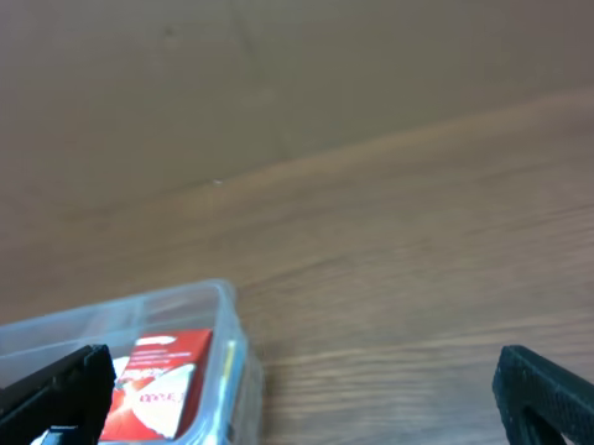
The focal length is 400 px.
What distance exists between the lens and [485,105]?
1.968 feet

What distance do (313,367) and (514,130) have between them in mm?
415

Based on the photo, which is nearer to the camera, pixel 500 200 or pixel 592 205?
pixel 592 205

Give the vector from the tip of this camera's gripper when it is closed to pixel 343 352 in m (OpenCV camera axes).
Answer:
(0.040, 0.079, 0.254)

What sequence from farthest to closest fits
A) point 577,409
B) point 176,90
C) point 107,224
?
point 107,224, point 176,90, point 577,409

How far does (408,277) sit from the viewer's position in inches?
15.43

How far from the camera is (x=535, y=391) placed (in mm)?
78

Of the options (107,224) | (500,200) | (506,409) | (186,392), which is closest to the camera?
(506,409)

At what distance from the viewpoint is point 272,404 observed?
13.08 inches

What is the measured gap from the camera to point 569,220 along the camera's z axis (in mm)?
385

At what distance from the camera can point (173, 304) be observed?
0.332 meters

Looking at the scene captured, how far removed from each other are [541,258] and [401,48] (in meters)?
0.345

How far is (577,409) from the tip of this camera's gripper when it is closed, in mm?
55

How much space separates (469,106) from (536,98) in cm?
9.2

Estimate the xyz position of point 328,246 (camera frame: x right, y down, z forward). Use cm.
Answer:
(3.6, 2.8, 46.4)

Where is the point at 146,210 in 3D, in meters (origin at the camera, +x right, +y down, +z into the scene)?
(-0.255, -0.020, 0.682)

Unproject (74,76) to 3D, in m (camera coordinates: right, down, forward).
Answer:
(-0.328, -0.217, 0.589)

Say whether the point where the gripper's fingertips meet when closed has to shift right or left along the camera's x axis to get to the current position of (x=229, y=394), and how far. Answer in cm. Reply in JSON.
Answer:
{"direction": "left", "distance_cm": 4.5}

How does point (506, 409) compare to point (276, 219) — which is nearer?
point (506, 409)

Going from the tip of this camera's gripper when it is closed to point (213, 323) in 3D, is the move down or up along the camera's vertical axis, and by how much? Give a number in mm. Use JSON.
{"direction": "down", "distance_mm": 50}

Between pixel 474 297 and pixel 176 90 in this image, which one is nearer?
pixel 474 297

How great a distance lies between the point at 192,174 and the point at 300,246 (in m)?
0.299

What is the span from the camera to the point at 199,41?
556mm

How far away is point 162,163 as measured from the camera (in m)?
0.676

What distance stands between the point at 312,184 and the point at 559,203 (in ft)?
0.998

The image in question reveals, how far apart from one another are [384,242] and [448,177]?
0.438 feet

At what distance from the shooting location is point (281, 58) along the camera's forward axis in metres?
0.567
